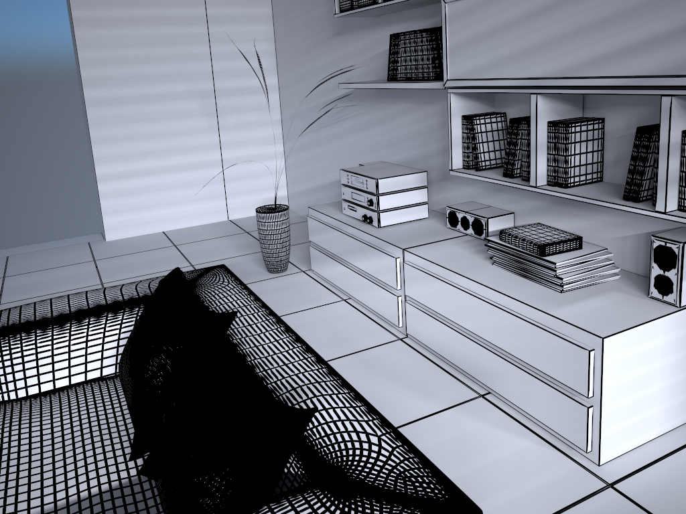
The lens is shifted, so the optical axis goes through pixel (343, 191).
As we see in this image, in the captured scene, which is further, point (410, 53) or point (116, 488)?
point (410, 53)

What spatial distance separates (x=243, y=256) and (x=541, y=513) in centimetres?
296

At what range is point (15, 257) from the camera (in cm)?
470

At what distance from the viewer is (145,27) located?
4873mm

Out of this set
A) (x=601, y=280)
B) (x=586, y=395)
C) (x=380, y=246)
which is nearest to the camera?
(x=586, y=395)

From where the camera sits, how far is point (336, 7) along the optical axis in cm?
366

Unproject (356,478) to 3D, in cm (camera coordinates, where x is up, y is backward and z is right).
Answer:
(-55, -113, 3)

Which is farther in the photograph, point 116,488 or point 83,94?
point 83,94

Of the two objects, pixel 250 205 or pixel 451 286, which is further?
pixel 250 205

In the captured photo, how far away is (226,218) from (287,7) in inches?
77.1

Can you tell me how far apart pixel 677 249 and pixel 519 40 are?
3.11 feet

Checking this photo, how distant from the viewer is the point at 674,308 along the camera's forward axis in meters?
1.99

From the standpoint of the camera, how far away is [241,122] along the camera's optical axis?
17.6 ft

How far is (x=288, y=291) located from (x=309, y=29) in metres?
2.19

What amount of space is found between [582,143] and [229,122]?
11.9 ft

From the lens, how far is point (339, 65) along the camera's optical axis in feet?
14.2

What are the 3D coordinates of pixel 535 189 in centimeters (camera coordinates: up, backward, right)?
(1, -236, 77)

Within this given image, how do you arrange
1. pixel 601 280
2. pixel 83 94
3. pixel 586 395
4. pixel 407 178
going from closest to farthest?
pixel 586 395
pixel 601 280
pixel 407 178
pixel 83 94

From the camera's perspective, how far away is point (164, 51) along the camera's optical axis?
497 centimetres

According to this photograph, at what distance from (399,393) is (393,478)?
4.37ft

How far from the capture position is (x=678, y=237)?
2.00 m

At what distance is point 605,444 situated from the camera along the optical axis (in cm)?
191

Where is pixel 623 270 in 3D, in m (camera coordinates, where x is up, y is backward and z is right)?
(-0.32, -2.37, 1.13)
